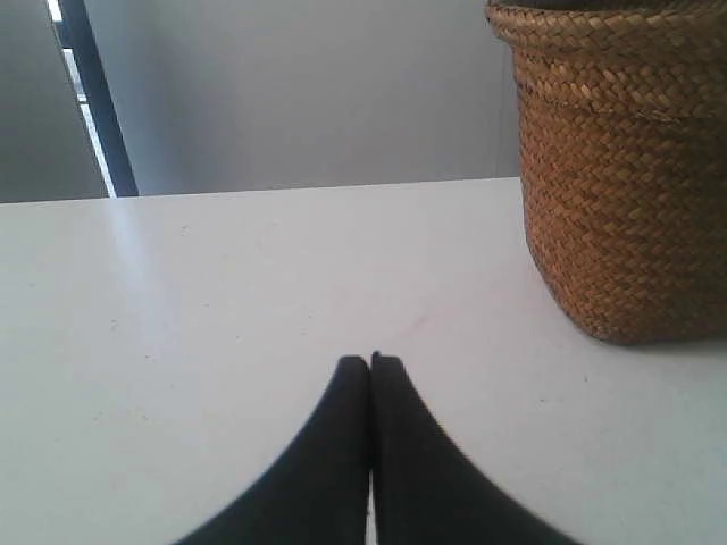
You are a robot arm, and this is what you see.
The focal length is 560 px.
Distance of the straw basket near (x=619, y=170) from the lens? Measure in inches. roughly 13.7 in
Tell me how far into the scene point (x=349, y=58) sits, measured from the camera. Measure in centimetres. roughly 99.1 cm
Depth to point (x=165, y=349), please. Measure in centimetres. roughly 44.0 cm
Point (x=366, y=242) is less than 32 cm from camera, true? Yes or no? no
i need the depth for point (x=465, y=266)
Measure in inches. roughly 21.0 in
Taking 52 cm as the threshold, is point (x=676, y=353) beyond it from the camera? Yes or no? no
